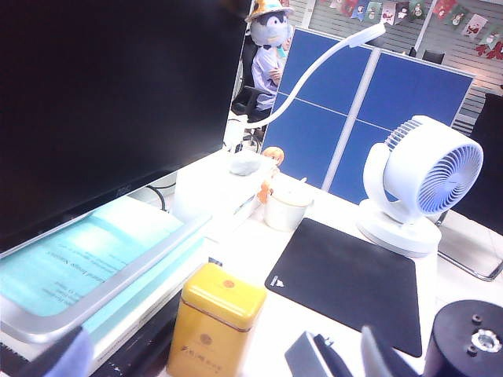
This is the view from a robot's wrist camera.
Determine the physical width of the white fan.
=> roughly 221 mm
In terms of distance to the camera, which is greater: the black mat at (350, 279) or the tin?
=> the black mat
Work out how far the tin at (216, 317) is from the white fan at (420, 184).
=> roughly 562 mm
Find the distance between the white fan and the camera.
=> roughly 756 mm
